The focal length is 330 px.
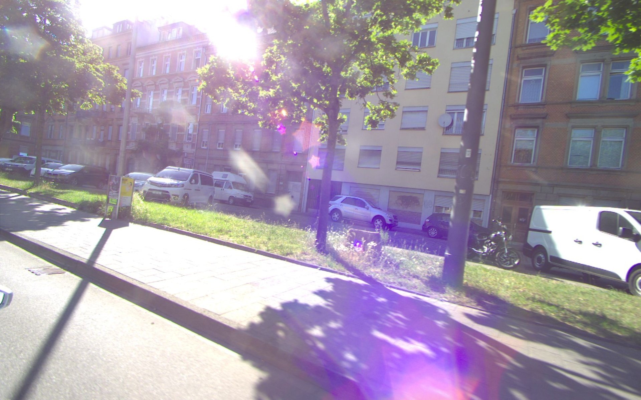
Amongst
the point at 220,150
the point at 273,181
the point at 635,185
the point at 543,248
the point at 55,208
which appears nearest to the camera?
the point at 543,248

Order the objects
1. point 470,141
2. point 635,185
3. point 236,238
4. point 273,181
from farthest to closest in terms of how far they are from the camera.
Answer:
1. point 273,181
2. point 635,185
3. point 236,238
4. point 470,141

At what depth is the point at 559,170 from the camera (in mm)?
18641

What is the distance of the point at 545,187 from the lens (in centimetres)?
1890

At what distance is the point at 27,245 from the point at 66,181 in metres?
19.7

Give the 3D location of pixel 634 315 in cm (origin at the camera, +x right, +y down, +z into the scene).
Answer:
(497, 164, 523)

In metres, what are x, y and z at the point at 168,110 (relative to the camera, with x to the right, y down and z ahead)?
(-16.24, -10.03, 34.76)

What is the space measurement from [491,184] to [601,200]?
5383mm

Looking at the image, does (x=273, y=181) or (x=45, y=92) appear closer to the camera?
(x=45, y=92)

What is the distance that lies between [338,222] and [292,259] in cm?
1464

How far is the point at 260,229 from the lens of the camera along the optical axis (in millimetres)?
10082

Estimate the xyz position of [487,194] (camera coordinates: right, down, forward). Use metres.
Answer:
(10.23, -0.85, 20.37)

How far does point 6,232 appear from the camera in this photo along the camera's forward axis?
276 inches

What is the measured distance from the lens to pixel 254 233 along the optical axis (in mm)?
9249

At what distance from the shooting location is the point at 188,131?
35.2m

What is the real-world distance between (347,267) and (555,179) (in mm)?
17933

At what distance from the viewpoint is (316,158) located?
87.6 ft

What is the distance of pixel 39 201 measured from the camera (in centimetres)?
1218

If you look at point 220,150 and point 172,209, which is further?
point 220,150

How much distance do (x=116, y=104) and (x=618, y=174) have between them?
26.1 m

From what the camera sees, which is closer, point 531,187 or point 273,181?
point 531,187

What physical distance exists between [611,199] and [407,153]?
451 inches

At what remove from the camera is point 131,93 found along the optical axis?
985cm
